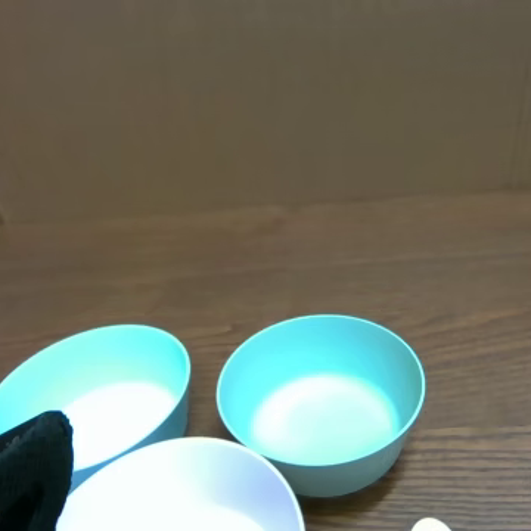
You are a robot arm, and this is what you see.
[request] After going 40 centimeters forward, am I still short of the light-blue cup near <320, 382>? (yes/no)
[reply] No.
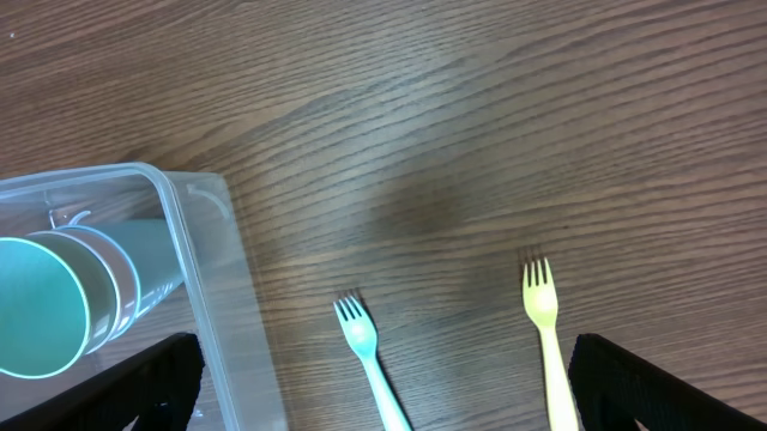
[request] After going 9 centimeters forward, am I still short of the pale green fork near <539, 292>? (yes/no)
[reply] Yes.
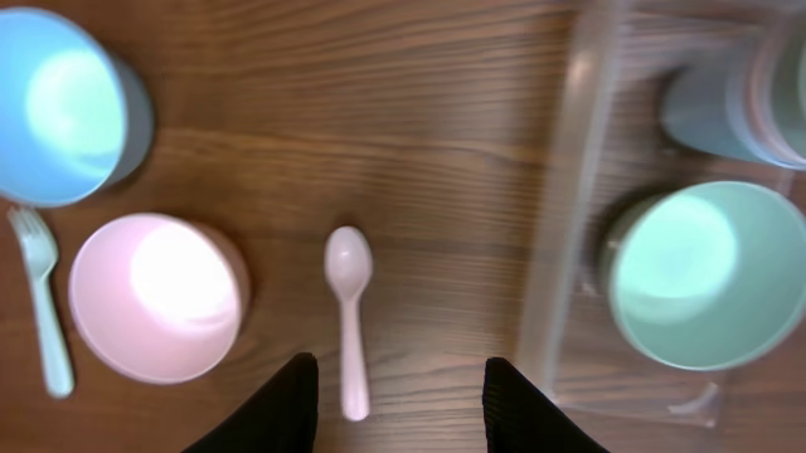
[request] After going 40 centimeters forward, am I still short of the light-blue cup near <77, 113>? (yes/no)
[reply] No.
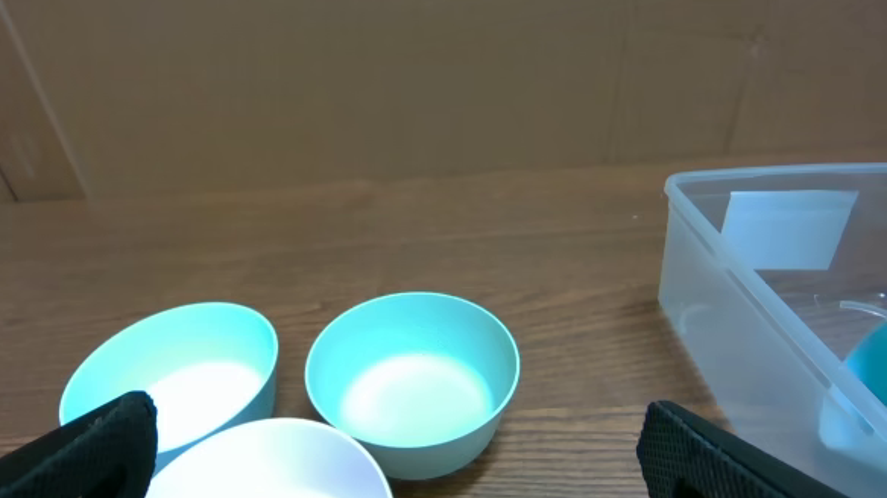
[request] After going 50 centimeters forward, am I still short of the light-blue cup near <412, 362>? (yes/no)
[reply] No.
